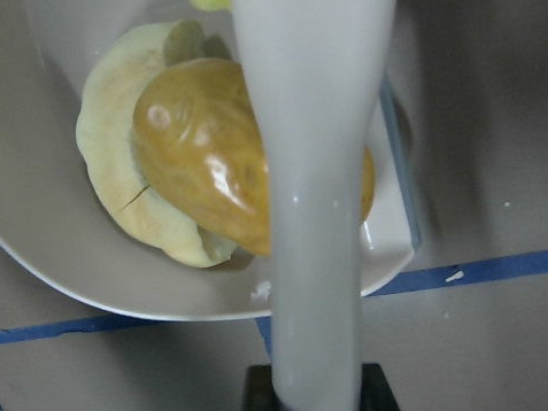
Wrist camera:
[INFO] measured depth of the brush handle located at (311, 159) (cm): 13.5
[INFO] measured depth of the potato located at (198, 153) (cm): 18.4
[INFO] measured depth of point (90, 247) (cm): 24.8
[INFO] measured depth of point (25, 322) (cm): 34.1
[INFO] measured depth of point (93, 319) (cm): 31.9
